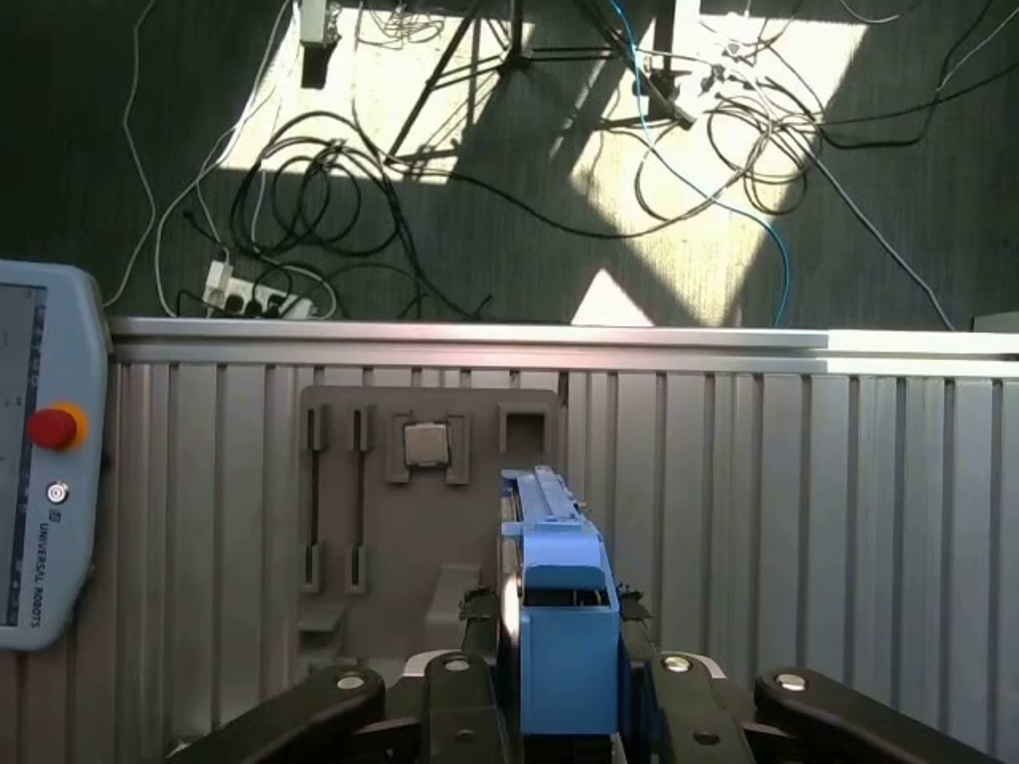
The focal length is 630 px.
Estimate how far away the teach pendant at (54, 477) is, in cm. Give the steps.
Physical size ≈ 28.7 cm
Opposite edges: (54, 265), (54, 640)
Size in the image = 640 - 265 = 375 px
Depth = focal length × physical size / size in the image = 630 × 28.7 / 375 = 48.2 cm
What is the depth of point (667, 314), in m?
1.348
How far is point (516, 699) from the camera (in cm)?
12.9
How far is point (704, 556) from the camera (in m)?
0.512
